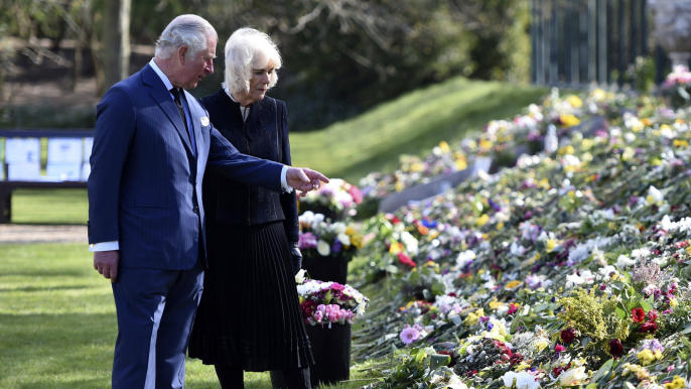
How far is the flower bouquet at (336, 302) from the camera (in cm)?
1253.9
